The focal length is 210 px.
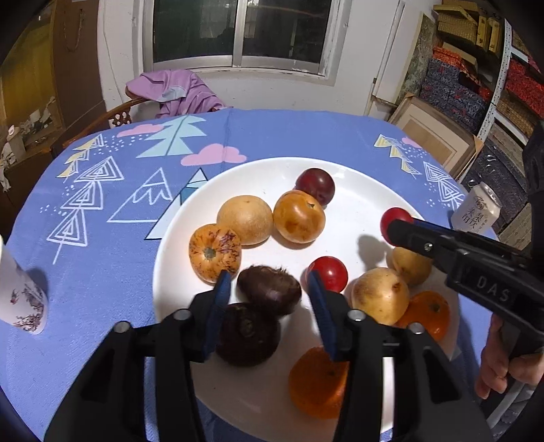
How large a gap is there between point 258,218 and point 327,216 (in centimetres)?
8.4

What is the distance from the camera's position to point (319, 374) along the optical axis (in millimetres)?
80

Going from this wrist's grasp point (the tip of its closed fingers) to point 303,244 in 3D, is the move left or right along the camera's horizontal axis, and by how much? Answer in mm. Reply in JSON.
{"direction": "right", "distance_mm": 31}

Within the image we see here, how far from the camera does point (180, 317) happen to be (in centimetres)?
7.3

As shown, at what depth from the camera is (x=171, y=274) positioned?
12.5cm

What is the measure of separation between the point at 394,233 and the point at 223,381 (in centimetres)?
14.8

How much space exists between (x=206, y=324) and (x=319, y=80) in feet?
4.43

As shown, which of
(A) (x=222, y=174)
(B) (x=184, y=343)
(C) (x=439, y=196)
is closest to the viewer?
(B) (x=184, y=343)

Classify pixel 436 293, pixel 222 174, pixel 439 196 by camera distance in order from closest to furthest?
1. pixel 436 293
2. pixel 222 174
3. pixel 439 196

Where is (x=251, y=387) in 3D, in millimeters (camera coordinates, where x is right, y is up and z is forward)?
(-10, -99, 97)

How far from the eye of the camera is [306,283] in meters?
0.15

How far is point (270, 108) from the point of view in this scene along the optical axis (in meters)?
1.12

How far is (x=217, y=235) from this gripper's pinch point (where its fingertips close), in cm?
4.3

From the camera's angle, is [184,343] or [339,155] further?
[339,155]

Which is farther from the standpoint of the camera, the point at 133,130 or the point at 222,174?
the point at 133,130

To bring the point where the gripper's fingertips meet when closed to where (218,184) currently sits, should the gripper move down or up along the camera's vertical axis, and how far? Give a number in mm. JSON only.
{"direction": "up", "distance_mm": 70}

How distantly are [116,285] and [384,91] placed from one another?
1.59 meters

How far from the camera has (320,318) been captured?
0.09 metres

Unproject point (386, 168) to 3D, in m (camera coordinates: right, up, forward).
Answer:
(0.196, 0.093, 0.303)

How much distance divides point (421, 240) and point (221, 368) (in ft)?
0.48

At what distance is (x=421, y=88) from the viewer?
956mm

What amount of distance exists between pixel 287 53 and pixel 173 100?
0.77 meters

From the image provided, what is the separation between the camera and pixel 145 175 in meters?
0.23

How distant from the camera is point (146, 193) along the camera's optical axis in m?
0.21

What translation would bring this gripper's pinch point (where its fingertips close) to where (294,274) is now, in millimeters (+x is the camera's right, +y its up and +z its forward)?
(21, -5, 32)

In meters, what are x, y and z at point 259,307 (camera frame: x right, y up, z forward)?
(-0.006, -0.050, 0.119)

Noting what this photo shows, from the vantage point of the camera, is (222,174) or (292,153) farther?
(292,153)
